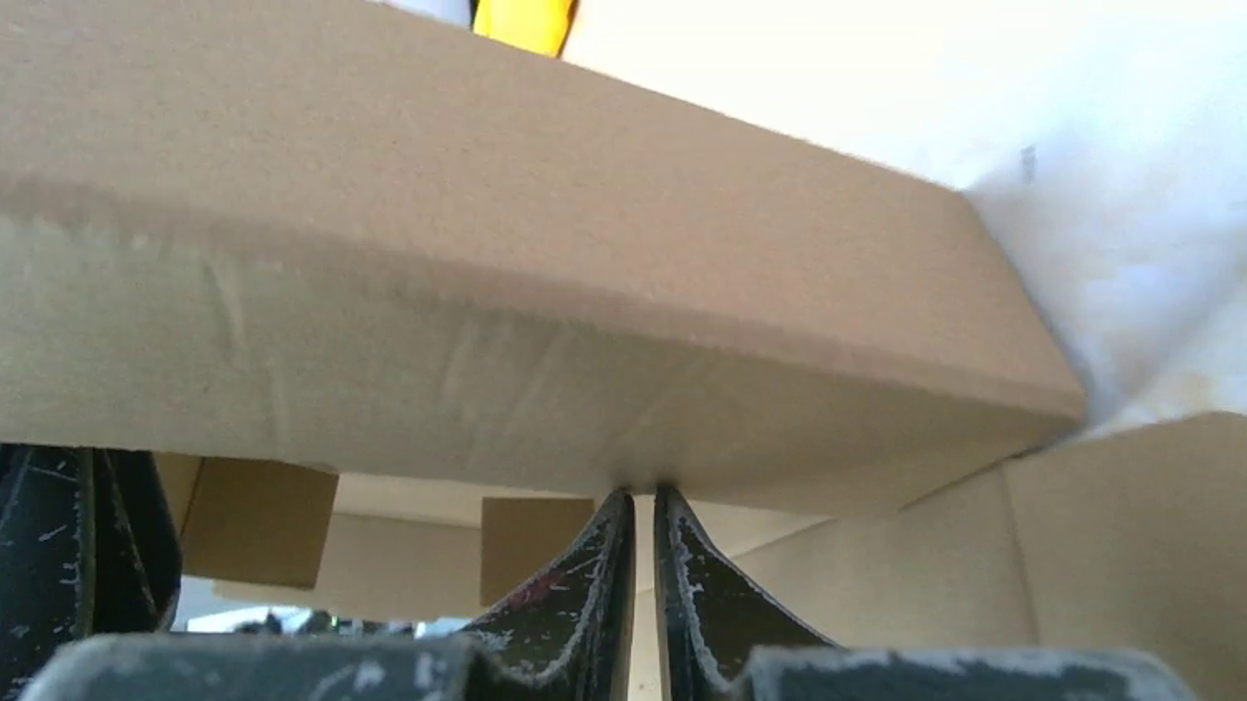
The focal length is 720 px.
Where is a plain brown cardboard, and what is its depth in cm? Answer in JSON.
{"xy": [362, 248], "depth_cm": 8.1}
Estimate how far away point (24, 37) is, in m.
0.080
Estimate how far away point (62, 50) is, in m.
0.081
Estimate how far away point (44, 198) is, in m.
0.070
